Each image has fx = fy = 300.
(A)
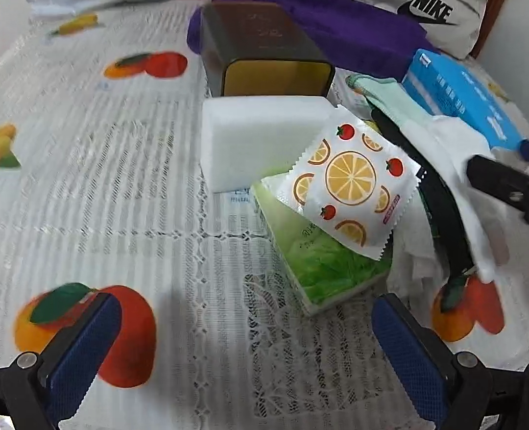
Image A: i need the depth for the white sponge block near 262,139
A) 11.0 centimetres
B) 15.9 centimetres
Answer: B
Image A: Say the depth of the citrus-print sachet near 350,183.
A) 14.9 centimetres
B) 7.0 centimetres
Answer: A
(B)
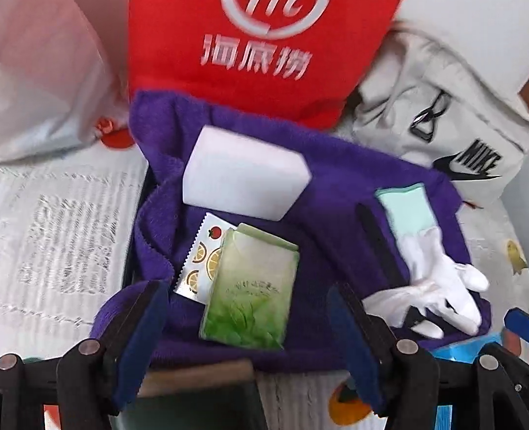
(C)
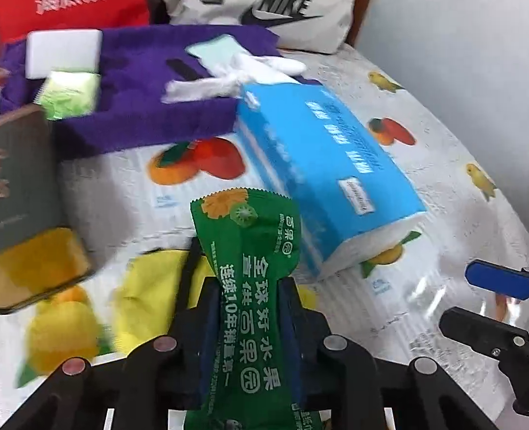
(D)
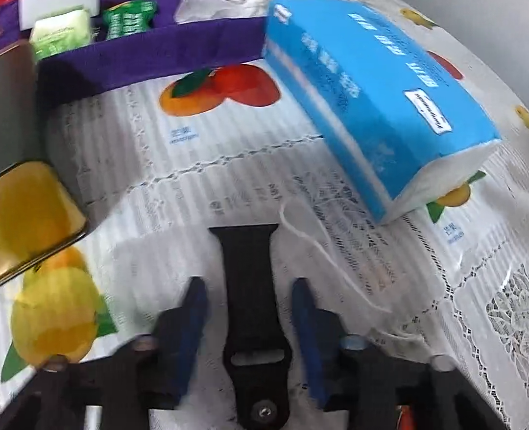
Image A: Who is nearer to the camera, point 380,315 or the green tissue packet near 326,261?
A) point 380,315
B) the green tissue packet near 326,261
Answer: A
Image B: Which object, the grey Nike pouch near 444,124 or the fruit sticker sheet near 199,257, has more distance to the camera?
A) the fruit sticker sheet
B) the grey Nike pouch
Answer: B
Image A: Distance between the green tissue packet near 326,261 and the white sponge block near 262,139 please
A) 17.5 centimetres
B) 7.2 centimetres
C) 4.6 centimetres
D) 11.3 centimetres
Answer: B
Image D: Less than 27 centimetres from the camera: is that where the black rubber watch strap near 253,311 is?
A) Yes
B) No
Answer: A
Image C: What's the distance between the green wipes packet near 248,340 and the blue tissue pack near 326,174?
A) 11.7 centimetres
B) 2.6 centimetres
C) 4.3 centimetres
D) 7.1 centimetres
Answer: A
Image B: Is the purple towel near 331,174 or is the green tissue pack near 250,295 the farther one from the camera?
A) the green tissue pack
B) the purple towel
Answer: B
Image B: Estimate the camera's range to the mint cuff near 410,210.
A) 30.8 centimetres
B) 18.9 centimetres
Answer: A
